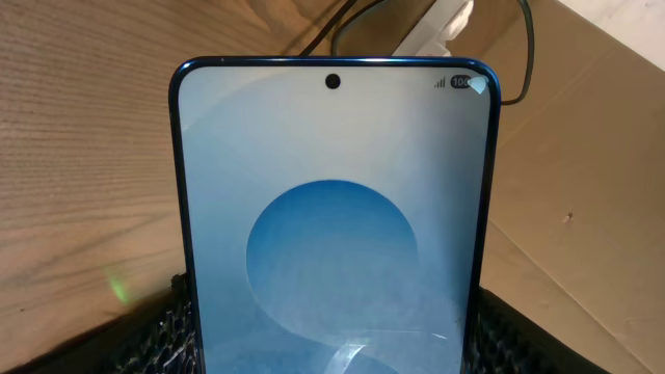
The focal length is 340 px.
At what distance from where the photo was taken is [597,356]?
68.7 cm

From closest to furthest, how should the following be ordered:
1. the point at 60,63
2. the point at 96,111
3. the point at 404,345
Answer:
the point at 404,345, the point at 60,63, the point at 96,111

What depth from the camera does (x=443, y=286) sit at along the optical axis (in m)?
0.086

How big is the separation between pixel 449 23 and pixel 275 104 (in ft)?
1.153

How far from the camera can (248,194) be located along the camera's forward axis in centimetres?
8.1

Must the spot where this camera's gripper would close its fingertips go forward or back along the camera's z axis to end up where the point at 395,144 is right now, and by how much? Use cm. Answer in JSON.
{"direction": "back", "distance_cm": 1.7}

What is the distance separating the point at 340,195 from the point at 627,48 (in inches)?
33.07

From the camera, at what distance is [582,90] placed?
2.223 feet

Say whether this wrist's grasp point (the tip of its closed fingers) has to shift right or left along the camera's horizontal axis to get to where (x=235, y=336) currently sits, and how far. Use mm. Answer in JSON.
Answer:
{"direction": "left", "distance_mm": 25}

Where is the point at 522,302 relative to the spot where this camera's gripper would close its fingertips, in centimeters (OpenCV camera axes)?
(41.7, 22.2, 64.9)

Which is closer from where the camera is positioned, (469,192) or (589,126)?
(469,192)

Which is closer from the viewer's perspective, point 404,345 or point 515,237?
point 404,345

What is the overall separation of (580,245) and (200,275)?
81.9cm

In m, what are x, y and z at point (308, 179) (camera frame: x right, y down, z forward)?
(-0.006, -0.002, 0.080)

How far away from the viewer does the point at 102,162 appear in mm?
200

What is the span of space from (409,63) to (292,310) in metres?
0.066

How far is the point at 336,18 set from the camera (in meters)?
0.253

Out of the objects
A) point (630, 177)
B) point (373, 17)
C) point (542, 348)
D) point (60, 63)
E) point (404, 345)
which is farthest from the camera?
point (630, 177)

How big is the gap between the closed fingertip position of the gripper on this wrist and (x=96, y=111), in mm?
161

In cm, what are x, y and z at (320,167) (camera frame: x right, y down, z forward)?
(-0.3, -0.5, 7.9)

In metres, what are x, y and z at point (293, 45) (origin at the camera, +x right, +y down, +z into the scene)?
(-0.030, -0.104, 0.246)

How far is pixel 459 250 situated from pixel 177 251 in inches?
14.11

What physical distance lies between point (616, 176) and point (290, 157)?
811 millimetres

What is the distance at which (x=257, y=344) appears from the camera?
8.9cm

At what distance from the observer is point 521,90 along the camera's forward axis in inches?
28.62

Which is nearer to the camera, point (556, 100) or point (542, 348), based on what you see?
point (542, 348)

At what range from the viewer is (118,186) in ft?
0.740
